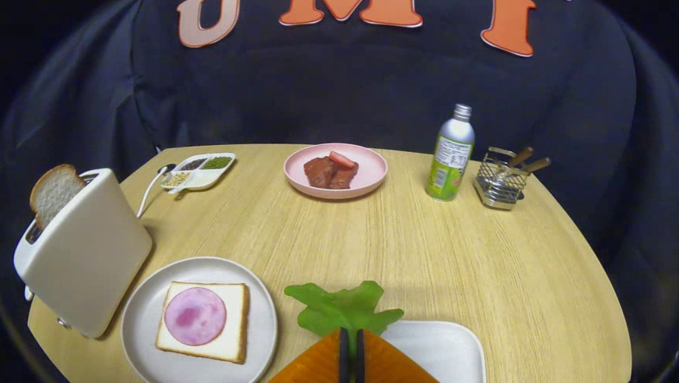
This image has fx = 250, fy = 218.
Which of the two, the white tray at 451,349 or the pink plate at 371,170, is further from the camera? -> It's the pink plate.
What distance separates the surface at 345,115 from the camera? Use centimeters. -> Maybe 68.1 cm.
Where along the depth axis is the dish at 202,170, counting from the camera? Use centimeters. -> About 50.7 cm from the camera.
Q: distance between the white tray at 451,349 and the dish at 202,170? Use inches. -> About 22.6 in apart.
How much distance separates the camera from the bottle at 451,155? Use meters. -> I'd estimate 0.398 m.
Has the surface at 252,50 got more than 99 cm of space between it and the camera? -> No.
